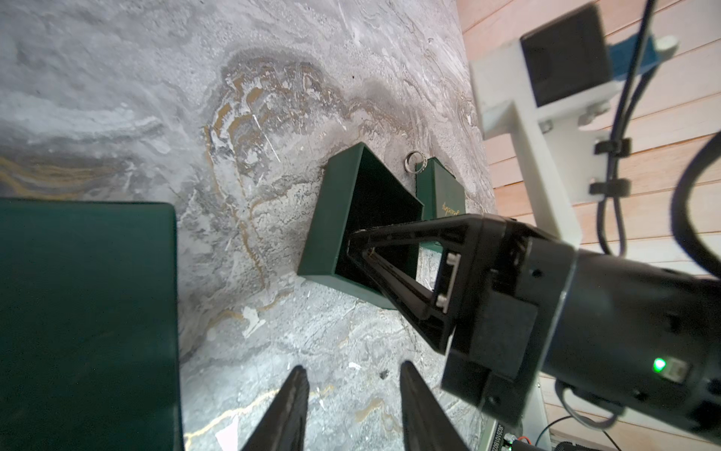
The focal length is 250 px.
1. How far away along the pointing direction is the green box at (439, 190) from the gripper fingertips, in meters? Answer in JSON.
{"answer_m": 0.187}
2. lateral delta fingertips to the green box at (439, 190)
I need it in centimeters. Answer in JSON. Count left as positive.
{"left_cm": -8.8}
